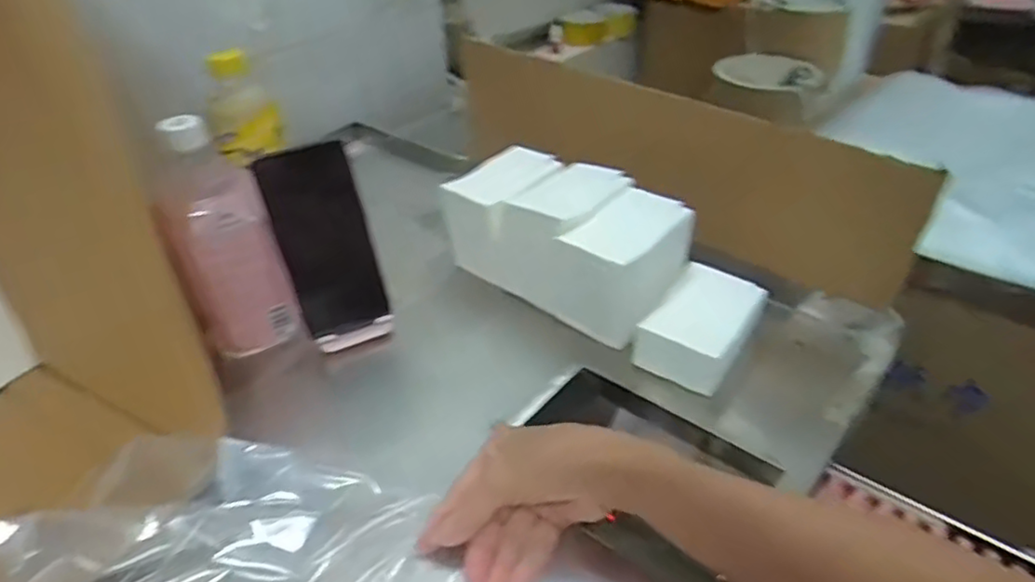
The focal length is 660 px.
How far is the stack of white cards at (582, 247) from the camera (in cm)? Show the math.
Opposite edges: (444, 183), (662, 301)
Physical size ≈ 23.0 cm
Apparent size = √((662 - 444)² + (301 - 183)²) = 248 px
Distance = focal length · physical size / apparent size = 660 · 23.0 / 248 = 61.2 cm
